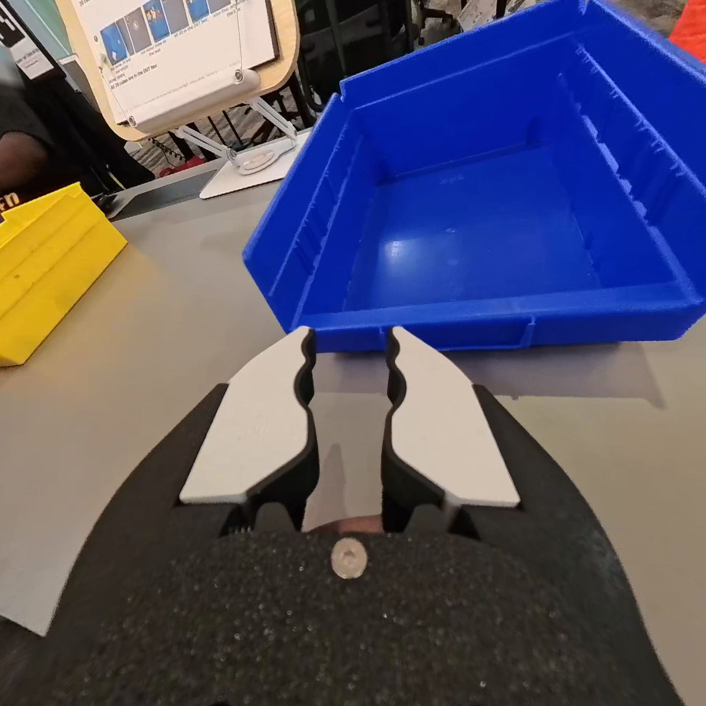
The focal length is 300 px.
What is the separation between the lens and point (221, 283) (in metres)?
0.355

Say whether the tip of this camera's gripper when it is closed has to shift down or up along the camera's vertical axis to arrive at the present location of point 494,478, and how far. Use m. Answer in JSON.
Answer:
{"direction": "down", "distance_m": 0.038}

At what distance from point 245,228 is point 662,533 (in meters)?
0.484

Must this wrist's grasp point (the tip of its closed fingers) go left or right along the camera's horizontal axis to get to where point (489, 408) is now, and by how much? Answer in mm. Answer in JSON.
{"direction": "right", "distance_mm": 40}

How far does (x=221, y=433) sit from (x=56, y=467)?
0.307m

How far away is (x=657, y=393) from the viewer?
15.3 centimetres

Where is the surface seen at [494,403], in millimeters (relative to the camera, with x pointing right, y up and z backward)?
(41, -15, -86)

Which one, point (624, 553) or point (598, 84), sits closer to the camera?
point (624, 553)

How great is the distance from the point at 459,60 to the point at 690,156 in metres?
0.239

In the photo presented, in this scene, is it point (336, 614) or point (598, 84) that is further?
point (598, 84)

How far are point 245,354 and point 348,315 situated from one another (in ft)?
0.430

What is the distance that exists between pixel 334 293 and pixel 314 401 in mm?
92

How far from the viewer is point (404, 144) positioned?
336 millimetres

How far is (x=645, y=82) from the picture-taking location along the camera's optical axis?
0.163 m

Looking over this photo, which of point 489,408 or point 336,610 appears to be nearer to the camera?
point 336,610

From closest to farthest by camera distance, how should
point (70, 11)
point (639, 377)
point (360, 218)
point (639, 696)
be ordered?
point (639, 696)
point (639, 377)
point (360, 218)
point (70, 11)

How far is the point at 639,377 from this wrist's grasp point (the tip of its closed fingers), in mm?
158

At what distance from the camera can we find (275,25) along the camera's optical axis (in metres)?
0.344

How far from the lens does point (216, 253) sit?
406mm

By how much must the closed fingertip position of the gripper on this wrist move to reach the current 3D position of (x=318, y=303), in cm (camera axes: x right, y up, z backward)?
(-2.6, 2.8, -8.2)

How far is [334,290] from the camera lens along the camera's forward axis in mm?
251

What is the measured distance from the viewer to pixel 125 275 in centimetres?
45.9

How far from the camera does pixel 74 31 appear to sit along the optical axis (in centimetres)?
41.3

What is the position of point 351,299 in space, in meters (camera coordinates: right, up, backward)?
(-0.001, 0.048, -0.265)

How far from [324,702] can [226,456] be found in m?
0.047

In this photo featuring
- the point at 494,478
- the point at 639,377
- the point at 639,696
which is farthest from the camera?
the point at 639,377

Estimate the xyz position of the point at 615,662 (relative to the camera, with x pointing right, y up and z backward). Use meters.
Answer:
(0.035, -0.041, -0.040)
